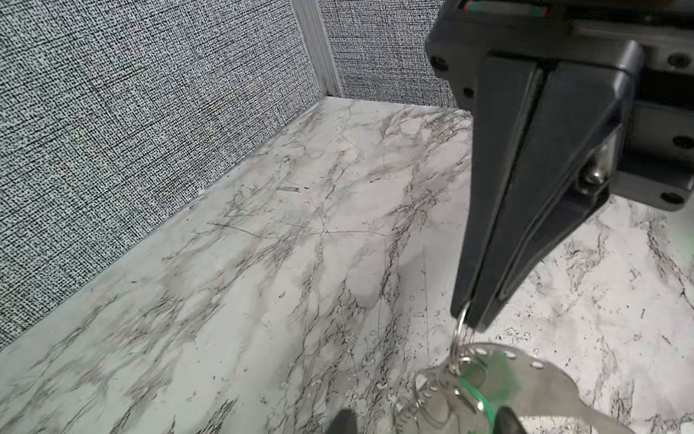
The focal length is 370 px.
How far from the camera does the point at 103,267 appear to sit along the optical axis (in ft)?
2.028

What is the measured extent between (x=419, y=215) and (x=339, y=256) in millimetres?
116

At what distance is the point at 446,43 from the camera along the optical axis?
12.6 cm

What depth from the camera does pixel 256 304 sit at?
0.452m

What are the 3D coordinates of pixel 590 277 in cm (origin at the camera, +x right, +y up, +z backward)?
(25.4, -5.9, -34.0)

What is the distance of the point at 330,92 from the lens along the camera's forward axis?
0.904 metres

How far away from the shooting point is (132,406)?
1.323 ft

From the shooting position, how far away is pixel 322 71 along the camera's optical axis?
0.881m

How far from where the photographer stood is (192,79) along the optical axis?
682mm

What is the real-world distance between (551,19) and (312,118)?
708mm

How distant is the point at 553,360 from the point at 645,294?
0.388ft

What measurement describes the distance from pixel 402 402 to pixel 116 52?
59.0 cm

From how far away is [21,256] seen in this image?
0.555 m

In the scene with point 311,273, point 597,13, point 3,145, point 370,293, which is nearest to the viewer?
point 597,13

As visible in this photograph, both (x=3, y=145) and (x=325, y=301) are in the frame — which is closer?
(x=325, y=301)

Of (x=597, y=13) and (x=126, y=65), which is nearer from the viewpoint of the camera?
(x=597, y=13)

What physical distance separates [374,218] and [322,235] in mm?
72

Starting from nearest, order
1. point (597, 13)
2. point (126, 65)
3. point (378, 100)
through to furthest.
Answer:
point (597, 13) < point (126, 65) < point (378, 100)

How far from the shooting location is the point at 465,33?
0.396 feet

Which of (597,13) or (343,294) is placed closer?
(597,13)

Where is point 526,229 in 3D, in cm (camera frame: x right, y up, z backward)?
(5.4, -0.4, -10.2)

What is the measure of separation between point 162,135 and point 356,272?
414 mm

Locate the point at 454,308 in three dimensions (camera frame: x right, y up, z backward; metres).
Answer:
(0.035, -0.028, -0.114)
